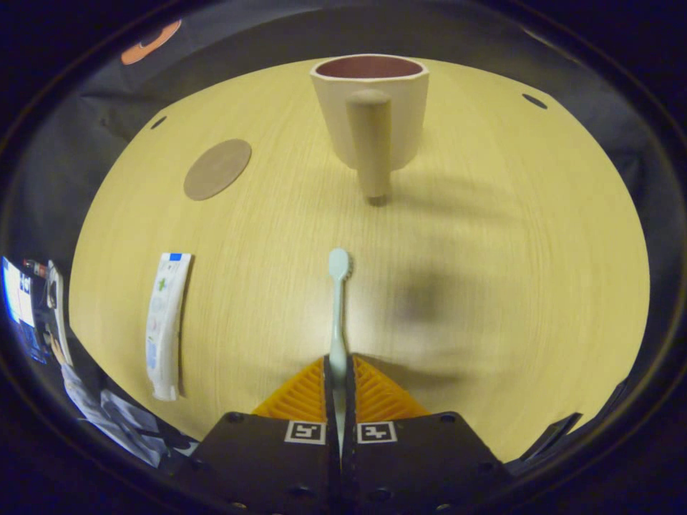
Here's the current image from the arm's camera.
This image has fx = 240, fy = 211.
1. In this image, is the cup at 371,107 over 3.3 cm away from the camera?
yes
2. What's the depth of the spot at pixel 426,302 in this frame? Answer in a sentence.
Looking through the camera, the spot at pixel 426,302 is about 14.4 cm away.
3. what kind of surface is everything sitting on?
it's a light wood-look tabletop with rounded edges in this view.
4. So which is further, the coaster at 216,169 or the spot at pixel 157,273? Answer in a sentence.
Given the coaster at 216,169 and the spot at pixel 157,273, the farther one from the lens is the coaster at 216,169.
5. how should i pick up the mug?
by its handle, keeping it upright
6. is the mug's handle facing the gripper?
yes, the handle points toward the gripper.
